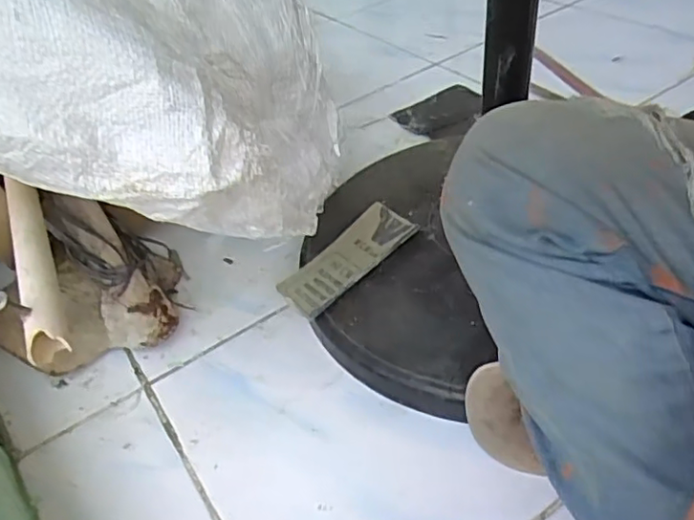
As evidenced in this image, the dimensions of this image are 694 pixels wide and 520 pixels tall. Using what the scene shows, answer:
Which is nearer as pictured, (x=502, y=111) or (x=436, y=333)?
(x=502, y=111)

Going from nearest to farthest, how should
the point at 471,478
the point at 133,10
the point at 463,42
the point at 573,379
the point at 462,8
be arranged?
the point at 133,10, the point at 573,379, the point at 471,478, the point at 463,42, the point at 462,8

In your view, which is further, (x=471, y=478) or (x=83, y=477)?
(x=83, y=477)

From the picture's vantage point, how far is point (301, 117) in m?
0.527

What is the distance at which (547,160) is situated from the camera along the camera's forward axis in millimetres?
379

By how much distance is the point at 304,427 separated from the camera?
0.509 m

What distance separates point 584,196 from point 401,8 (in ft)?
3.155

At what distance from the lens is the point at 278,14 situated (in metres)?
0.497

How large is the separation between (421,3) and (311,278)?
0.824 meters

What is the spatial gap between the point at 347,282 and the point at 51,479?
0.986 ft

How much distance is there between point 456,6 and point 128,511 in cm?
102.7

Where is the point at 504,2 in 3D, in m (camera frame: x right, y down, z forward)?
(0.115, -0.188, 0.447)

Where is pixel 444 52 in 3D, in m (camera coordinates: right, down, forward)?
(0.161, -0.342, 1.009)

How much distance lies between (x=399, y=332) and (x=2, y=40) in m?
0.358

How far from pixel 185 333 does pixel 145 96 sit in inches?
13.89

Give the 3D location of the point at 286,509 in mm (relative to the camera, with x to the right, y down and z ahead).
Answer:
(-45, 187, 459)

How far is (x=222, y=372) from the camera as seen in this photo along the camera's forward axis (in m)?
0.568

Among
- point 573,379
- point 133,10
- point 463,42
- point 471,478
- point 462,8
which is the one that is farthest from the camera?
point 462,8

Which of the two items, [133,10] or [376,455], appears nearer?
[133,10]

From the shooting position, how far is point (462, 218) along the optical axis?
1.297 ft

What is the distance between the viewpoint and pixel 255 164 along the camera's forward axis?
1.072 ft

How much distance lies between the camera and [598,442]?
35.0cm

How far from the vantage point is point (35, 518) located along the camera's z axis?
0.483m
